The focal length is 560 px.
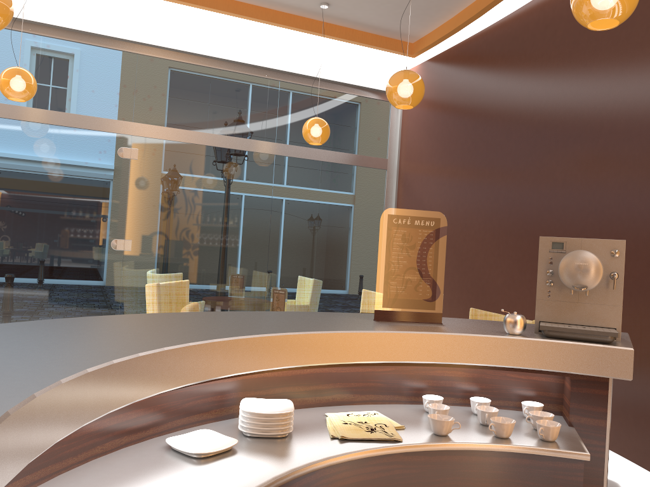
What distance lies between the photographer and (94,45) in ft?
19.6

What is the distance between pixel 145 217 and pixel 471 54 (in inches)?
156

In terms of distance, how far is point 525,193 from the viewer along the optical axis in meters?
5.10

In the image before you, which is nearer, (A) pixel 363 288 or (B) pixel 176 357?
(B) pixel 176 357

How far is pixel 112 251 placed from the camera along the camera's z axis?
606cm

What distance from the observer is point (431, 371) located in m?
1.99

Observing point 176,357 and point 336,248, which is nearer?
point 176,357

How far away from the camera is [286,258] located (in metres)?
6.84

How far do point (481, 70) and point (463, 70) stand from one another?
1.09 feet

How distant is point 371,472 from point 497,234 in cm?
429

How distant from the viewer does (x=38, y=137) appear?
5.78 meters

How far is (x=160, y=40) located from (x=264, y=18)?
117 centimetres

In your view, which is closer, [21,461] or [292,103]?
[21,461]

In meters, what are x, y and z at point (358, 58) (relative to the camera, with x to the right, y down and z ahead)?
(0.43, -2.34, 7.12)

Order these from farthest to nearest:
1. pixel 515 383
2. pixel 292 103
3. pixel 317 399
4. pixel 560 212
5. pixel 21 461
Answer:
1. pixel 292 103
2. pixel 560 212
3. pixel 515 383
4. pixel 317 399
5. pixel 21 461

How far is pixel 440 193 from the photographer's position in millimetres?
6442

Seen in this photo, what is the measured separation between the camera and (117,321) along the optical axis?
159 centimetres

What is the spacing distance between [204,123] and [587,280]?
5.33 m

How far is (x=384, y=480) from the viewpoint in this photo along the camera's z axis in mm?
1531

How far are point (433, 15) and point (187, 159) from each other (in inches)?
124

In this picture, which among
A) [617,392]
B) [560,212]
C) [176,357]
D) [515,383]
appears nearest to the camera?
[176,357]

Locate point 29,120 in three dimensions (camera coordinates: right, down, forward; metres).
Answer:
(-3.01, -1.26, 5.73)

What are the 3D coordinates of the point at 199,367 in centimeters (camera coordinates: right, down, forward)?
(-30, 30, 134)
